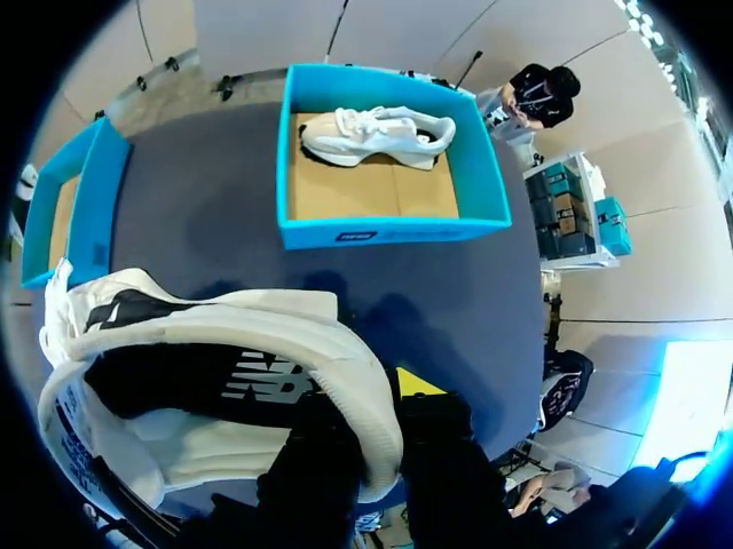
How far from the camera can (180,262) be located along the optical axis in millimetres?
307

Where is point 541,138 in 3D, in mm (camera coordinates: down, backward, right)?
(-1398, -1677, 1549)

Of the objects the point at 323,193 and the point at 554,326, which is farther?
the point at 554,326

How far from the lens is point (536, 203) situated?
1509 mm

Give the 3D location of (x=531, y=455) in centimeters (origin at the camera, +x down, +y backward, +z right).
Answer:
(154.2, -139.8, 131.4)

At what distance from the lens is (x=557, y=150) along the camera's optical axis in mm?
1556

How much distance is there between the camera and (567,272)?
1.624m

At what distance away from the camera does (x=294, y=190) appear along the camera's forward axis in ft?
1.252

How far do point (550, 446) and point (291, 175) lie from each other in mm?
2361

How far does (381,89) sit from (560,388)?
5.016ft

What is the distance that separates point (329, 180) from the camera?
1.327 ft

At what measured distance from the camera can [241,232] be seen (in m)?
0.351

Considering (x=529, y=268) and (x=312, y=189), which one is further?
(x=529, y=268)

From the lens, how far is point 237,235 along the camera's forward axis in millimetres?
350

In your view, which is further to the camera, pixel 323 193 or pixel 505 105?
pixel 505 105

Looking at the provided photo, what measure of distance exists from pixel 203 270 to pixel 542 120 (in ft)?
6.067

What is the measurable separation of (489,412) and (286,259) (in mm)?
596
